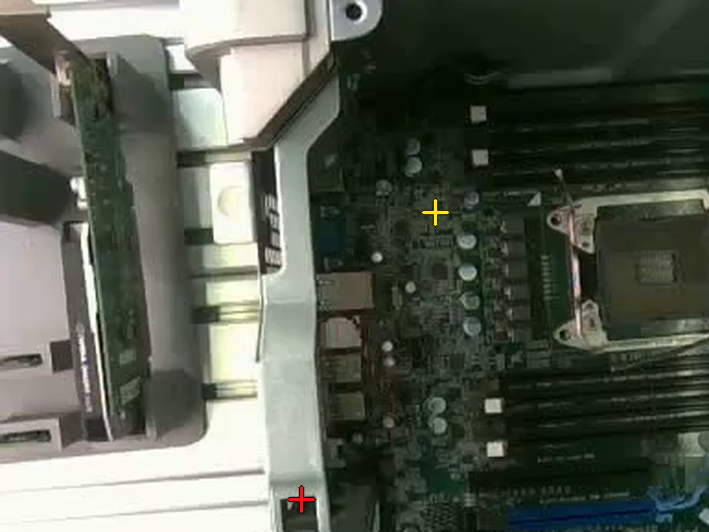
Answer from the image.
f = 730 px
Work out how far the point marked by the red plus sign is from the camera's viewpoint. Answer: 20.4 centimetres.
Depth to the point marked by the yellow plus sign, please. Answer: 35.2 centimetres.
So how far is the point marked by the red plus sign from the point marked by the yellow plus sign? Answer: 18.3 centimetres.
